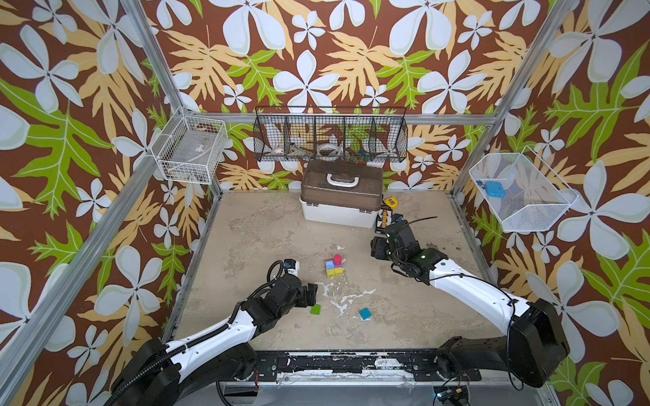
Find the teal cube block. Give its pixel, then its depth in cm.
(365, 313), 86.3 cm
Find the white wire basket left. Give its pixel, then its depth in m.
(192, 149), 0.873 m
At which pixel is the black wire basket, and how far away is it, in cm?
(316, 134), 98.5 cm
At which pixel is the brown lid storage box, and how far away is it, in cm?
(334, 193), 93.9 cm
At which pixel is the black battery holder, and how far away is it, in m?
(384, 218), 1.103 m
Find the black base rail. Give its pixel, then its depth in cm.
(266, 366), 75.4 cm
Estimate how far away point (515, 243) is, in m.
0.87
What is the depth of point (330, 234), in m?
1.07
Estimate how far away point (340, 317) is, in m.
0.86
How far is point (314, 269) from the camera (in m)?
0.97
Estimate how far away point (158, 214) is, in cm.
82.4
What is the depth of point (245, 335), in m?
0.56
